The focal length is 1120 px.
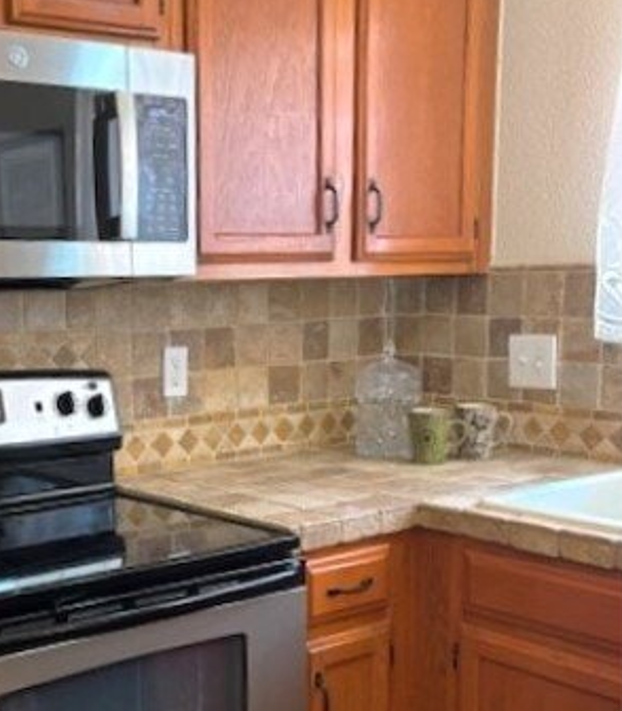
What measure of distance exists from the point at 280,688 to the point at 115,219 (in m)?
0.86

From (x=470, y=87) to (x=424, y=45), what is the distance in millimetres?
168

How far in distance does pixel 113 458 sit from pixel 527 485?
857 millimetres

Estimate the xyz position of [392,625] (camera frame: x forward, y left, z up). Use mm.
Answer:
(2149, -158, -523)

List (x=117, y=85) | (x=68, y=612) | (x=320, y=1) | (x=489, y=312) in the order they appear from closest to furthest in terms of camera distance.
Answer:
(x=68, y=612) → (x=117, y=85) → (x=320, y=1) → (x=489, y=312)

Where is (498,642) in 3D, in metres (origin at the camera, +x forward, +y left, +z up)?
(2.06, -0.34, -0.53)

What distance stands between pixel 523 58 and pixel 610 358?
0.73m

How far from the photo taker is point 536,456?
266 cm

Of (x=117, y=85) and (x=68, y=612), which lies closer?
(x=68, y=612)

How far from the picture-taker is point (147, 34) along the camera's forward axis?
81.7 inches

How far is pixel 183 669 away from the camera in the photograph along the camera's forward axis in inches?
69.6

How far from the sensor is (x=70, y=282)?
2013mm

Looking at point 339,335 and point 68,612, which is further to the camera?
point 339,335

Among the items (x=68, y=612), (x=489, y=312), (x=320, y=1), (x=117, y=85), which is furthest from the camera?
(x=489, y=312)

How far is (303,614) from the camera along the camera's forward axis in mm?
1920

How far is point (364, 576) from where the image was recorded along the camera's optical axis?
208cm

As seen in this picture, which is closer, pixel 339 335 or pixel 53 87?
pixel 53 87

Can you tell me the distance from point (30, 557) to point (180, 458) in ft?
2.50

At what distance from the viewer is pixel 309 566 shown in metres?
1.99

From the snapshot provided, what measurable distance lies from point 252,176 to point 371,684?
102 cm

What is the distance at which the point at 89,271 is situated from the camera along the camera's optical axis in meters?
1.92

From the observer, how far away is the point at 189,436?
2.51 m

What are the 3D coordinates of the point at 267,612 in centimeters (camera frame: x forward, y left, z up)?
(186, 7, -43)
